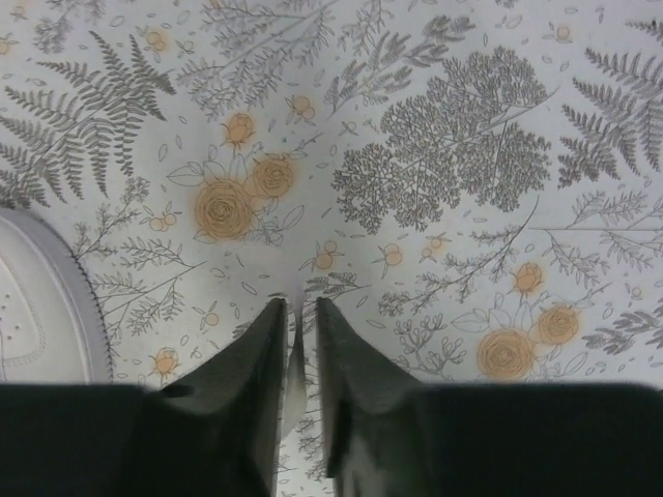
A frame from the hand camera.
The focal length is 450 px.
Looking at this photo, what's the depth of pixel [240, 85]?
A) 17.6 cm B) 29.9 cm C) 10.4 cm D) 6.2 cm
-> B
Distance of pixel [443, 254] from the lens?
A) 31.2 cm B) 17.9 cm C) 94.4 cm D) 54.2 cm
-> A
Work out how far pixel [536, 181] is from the camera's viewpoint.
A) 30.8 cm B) 60.1 cm
-> A
How long would a straight line from pixel [554, 288] to pixel [244, 25] be?
A) 27.4 cm B) 14.2 cm C) 7.4 cm
-> A
Pixel [195, 300] — depth?
A) 63.6 cm B) 15.3 cm C) 31.2 cm D) 129.6 cm
-> C
Pixel [554, 288] vs pixel [33, 309], which is nearer the lens?
A) pixel [33, 309] B) pixel [554, 288]
-> A
What's the distance from my viewpoint to pixel [244, 25]?
A) 128.2 cm B) 61.5 cm C) 29.5 cm
-> C
Give the 3D distance separating pixel [536, 181] and pixel [195, 300].
A) 8.7 cm B) 24.7 cm C) 14.6 cm
-> B
